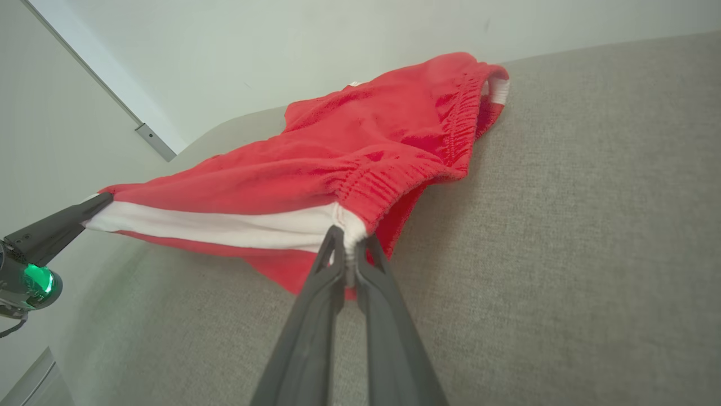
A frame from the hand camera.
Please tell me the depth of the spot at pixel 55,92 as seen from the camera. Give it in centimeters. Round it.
68 cm
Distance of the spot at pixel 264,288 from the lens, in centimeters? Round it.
19 cm
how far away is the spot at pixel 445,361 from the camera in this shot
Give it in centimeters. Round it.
12 cm
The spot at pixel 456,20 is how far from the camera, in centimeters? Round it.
42 cm
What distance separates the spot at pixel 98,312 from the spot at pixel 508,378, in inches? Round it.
15 in
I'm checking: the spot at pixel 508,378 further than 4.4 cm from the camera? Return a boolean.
True
